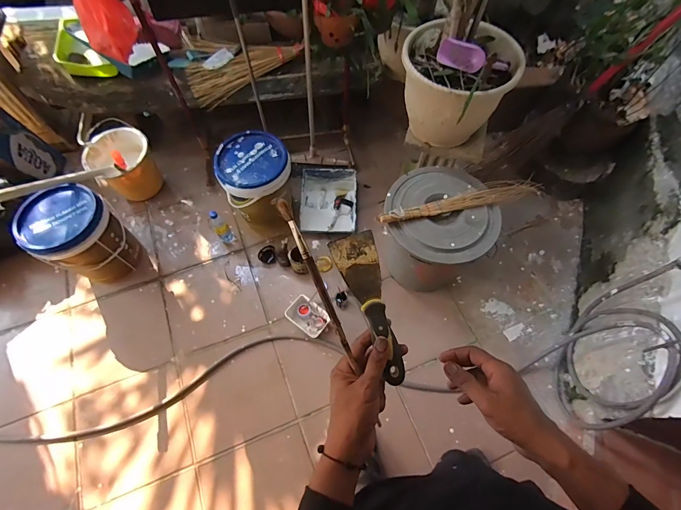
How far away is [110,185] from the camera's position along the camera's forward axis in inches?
61.09

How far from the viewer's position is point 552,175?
1601 mm

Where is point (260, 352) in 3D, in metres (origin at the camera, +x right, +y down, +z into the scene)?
(-0.323, 0.394, 1.393)

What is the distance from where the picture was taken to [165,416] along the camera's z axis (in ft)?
4.27

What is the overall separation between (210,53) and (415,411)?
1.71 meters

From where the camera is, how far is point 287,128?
177.2 centimetres

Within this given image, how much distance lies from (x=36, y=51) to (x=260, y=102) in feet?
2.93

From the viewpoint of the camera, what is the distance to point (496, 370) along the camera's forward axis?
1.411ft

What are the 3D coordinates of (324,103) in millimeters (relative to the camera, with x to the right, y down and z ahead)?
(-79, -731, 1670)

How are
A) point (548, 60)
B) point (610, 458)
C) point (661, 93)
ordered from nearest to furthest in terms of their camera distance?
point (610, 458)
point (661, 93)
point (548, 60)

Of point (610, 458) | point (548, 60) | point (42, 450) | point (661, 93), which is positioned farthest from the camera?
point (548, 60)

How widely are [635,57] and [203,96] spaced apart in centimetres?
173.9

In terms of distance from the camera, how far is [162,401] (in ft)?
4.30

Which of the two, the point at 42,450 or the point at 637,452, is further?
the point at 42,450

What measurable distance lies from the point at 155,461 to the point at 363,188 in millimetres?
1440

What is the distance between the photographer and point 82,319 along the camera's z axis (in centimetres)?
140.4

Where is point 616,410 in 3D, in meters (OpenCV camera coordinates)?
(0.861, 0.484, 1.076)

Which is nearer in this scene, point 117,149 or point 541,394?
point 541,394

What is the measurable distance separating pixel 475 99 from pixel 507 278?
80.0 cm

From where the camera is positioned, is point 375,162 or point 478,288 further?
point 375,162

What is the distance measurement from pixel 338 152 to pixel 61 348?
4.849 ft

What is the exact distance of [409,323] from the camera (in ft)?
4.73

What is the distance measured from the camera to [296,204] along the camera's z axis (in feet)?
5.50
